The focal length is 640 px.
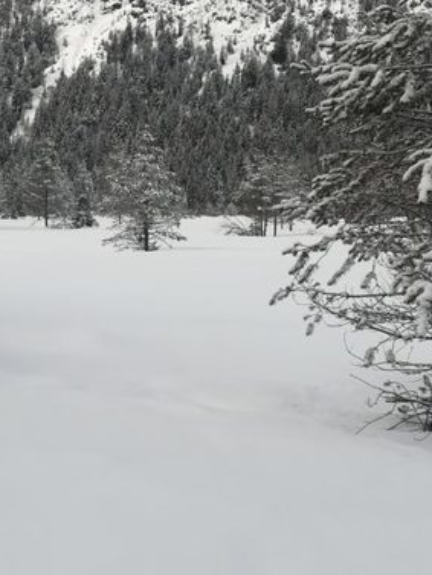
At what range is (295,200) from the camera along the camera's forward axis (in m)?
8.51

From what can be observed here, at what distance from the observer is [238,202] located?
210 feet

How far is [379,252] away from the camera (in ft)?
26.2

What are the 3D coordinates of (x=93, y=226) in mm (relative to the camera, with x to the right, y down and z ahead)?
(-12539, -6276, 64964)

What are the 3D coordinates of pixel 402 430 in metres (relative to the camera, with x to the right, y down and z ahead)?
(2.50, 1.95, 9.14)

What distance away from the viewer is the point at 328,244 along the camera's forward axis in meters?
7.76

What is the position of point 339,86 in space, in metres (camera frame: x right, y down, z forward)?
(1.44, -2.38, 7.81)

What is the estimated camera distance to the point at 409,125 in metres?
8.30

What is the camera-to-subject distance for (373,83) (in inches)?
292

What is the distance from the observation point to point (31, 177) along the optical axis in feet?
228

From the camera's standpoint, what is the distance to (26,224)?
71941 millimetres

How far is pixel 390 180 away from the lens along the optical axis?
321 inches
